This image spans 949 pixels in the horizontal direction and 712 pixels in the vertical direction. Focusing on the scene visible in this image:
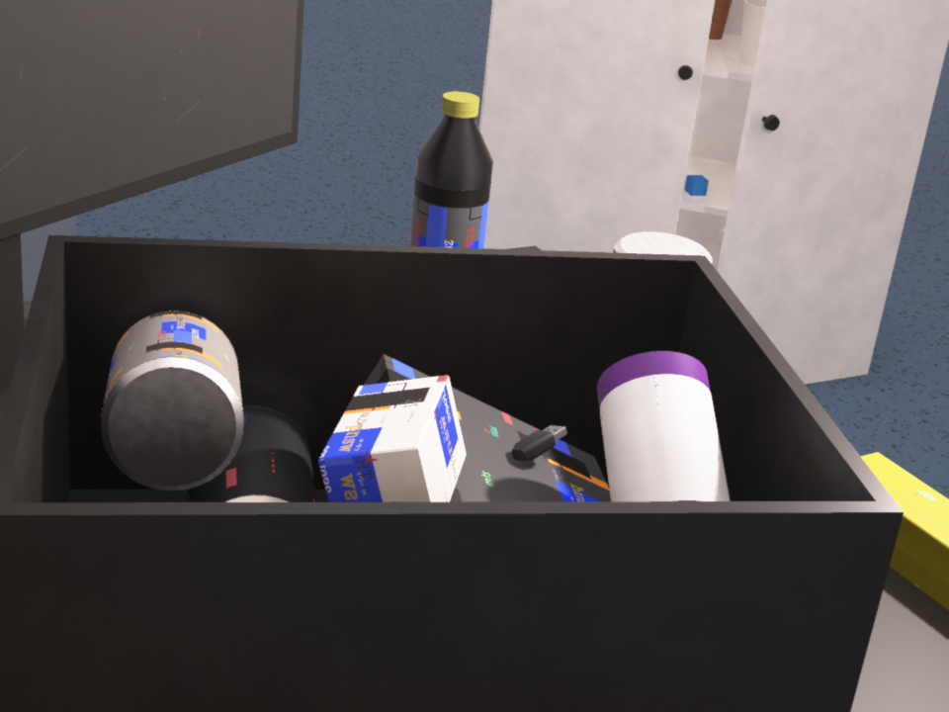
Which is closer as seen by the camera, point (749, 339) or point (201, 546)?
point (201, 546)

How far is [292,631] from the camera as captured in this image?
636mm

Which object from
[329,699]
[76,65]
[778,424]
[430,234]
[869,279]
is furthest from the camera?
[869,279]

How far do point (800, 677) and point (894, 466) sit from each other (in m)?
0.315

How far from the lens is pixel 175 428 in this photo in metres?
0.769

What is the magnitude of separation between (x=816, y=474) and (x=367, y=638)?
24.4 centimetres

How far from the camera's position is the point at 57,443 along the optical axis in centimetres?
82.6

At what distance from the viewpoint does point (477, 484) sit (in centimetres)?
76.3

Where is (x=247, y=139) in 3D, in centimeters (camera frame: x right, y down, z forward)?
(-17.6, -16.7, 113.2)

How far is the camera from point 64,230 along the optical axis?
272.9cm

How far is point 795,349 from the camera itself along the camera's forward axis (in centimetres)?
276.7

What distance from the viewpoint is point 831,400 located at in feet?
9.098

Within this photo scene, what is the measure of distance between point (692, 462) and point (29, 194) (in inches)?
18.99

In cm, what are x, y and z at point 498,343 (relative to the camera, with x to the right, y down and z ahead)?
(1.5, -0.8, 91.9)

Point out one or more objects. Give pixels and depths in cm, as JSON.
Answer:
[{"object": "bottle", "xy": [453, 179], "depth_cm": 118.7}, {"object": "box", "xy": [395, 444], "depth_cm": 66.6}]

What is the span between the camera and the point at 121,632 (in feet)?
2.040

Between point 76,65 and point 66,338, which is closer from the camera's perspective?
point 66,338

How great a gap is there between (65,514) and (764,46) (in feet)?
6.635
